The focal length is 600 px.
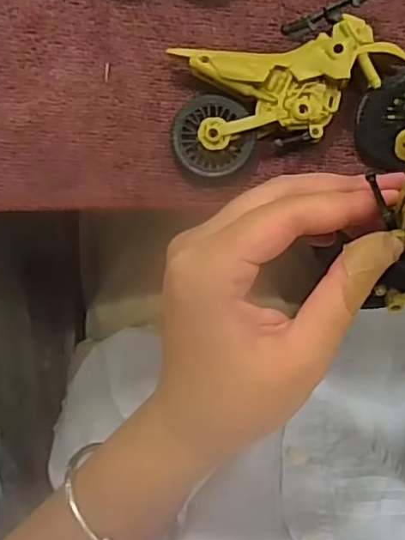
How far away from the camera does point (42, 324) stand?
19.67 inches

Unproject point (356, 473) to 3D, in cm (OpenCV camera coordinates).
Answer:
(8.9, 11.6, 33.1)

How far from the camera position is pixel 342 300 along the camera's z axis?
20.3 centimetres

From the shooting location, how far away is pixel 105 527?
250 mm

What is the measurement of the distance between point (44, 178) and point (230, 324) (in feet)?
0.423

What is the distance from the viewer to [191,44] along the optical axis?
283 millimetres

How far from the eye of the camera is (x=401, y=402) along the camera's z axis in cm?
39.0

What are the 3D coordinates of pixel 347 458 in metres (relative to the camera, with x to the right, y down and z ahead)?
(0.086, 0.111, 0.343)

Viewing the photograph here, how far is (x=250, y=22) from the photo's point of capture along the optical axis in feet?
0.922

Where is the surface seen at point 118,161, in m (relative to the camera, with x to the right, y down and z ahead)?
(-0.036, -0.049, 0.284)

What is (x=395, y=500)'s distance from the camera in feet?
0.999

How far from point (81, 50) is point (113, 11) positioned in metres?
0.023

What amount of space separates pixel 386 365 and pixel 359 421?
6.3 cm

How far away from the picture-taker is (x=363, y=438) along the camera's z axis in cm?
36.0

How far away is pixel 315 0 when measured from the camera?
277mm
